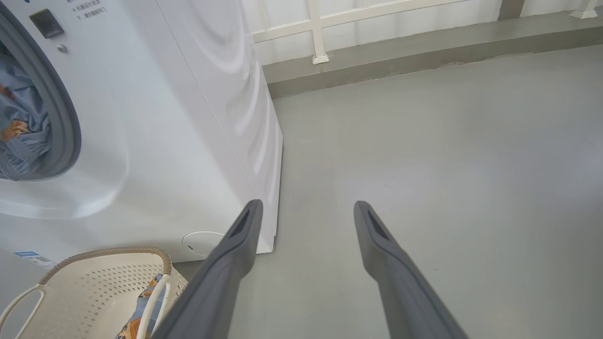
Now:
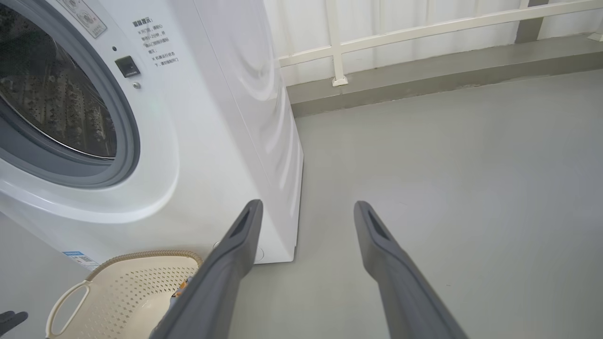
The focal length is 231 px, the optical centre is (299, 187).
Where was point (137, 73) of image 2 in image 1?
[61, 32]
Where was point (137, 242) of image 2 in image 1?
[95, 239]
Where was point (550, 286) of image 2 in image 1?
[538, 267]
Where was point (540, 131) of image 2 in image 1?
[524, 110]
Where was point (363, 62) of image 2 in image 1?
[344, 39]
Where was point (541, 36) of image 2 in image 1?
[523, 14]
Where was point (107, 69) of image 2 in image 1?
[23, 28]
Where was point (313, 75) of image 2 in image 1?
[291, 52]
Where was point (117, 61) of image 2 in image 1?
[32, 17]
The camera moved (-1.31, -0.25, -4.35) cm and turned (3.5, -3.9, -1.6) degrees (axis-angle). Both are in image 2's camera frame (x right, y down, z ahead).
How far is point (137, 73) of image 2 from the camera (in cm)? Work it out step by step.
Match in image 1: (61, 32)
Lens distortion: too large to triangulate
Depth by eye ~ 27.2 cm
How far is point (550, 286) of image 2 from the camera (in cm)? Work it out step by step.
Match in image 1: (538, 267)
Lens distortion: too large to triangulate
Depth by eye ~ 38.5 cm
